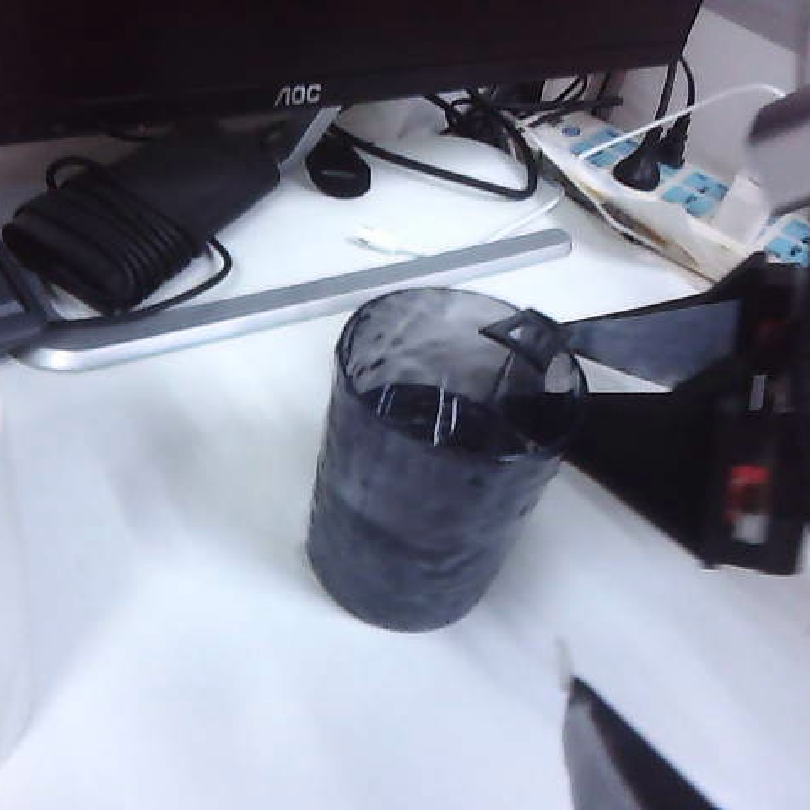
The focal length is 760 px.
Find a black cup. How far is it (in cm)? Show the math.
Location: (453, 417)
Opposite edges: (420, 630), (472, 294)
Span in the image = √((472 - 420)² + (630 - 294)²) = 340 px
Actual span ≈ 11.6 cm
Distance = focal length × actual span / span in the image = 760 × 11.6 / 340 = 25.9 cm
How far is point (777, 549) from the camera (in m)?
0.217
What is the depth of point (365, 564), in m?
0.248
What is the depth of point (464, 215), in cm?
47.8
